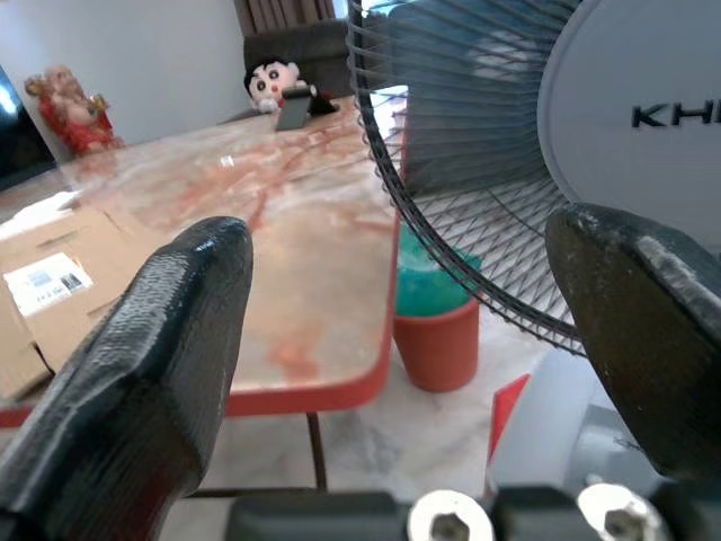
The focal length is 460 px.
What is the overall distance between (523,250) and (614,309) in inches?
6.15

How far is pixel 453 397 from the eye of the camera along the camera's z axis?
1.008 meters

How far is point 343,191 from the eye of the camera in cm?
48.3

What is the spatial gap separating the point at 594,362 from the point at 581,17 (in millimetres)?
121

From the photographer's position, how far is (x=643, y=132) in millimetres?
147

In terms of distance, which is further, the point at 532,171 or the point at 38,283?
the point at 38,283

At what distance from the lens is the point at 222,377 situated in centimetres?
7.6

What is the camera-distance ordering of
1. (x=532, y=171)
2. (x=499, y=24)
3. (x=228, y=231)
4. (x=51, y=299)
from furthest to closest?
1. (x=51, y=299)
2. (x=532, y=171)
3. (x=499, y=24)
4. (x=228, y=231)

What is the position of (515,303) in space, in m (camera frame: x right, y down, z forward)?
(0.079, 0.017, 0.230)

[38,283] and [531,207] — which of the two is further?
[38,283]

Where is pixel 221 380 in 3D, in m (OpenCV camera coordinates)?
(-0.023, 0.018, 0.076)

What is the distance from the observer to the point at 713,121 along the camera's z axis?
0.131 m

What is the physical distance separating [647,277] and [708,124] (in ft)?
0.322

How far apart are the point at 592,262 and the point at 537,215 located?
0.486ft

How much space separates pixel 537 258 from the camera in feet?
0.739

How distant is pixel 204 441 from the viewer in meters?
0.069

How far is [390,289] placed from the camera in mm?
303

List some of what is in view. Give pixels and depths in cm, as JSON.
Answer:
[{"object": "fan", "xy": [530, 168], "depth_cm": 21.2}]
